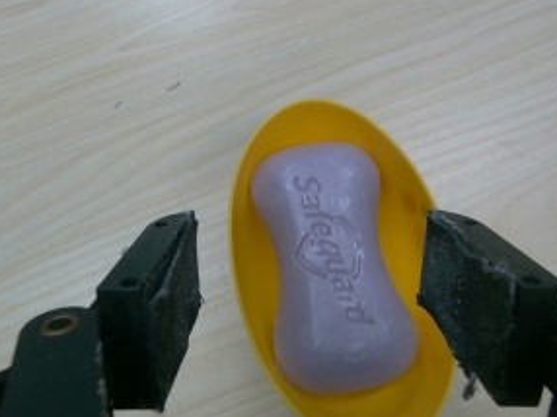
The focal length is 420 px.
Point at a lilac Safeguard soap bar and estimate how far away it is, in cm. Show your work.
Location: (345, 340)
Edge pixels: (306, 147), (354, 388)
Size in the image = √((354 − 306)² + (388 − 147)²) = 246 px
True size ≈ 8.9 cm
Distance = focal length × true size ÷ size in the image = 420 × 8.9 ÷ 246 = 15.2 cm
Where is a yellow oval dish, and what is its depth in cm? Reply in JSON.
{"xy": [386, 414], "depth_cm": 14.4}
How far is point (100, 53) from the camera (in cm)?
24.9
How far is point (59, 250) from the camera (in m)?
0.22
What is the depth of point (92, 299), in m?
0.21
